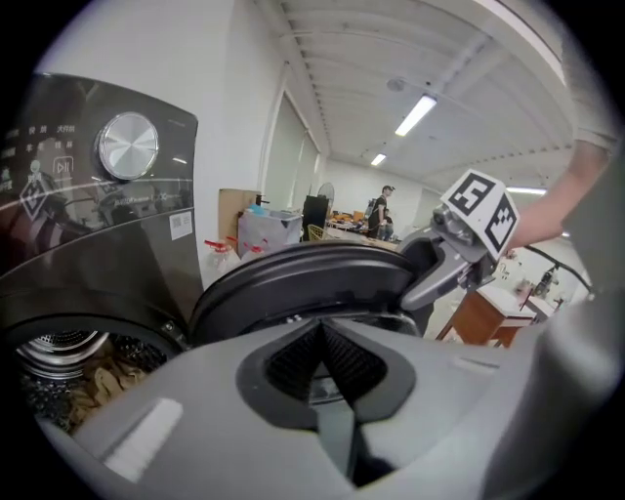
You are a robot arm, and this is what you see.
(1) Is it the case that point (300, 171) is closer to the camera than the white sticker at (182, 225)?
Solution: No.
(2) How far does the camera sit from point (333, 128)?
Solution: 283.8 cm.
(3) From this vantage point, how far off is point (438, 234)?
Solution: 16.8 cm.
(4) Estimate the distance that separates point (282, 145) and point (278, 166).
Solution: 33.8 cm.
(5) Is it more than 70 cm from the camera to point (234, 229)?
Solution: Yes.
